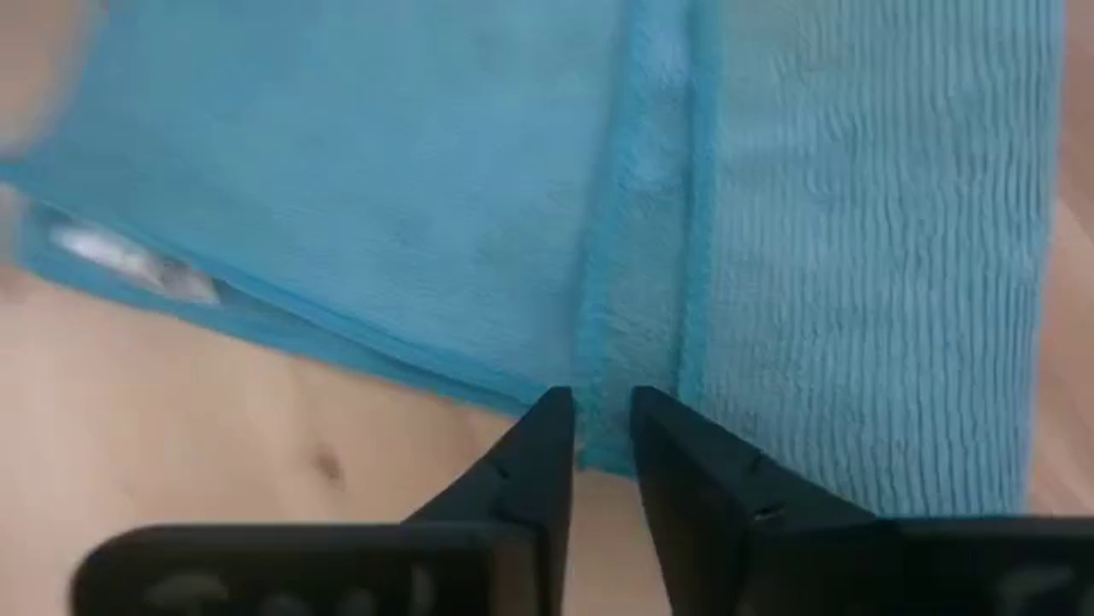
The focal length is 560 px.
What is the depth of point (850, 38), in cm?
12.7
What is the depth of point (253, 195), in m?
0.138
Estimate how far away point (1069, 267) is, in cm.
11.4
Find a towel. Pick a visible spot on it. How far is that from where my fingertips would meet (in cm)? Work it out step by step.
Where the fingertips would meet: pixel (602, 405), depth ≈ 10.9 cm
Towel: pixel (506, 197), depth ≈ 12.9 cm
Forward = object depth - fingertip depth = 12.9 - 10.9 = 2.0 cm
Right of the fingertips ≈ -2.0 cm
Down from the fingertips ≈ -4.5 cm
Total distance = √(forward² + right² + down²) = √(2.0² + (-2.0)² + (-4.5)²) = 5.3 cm
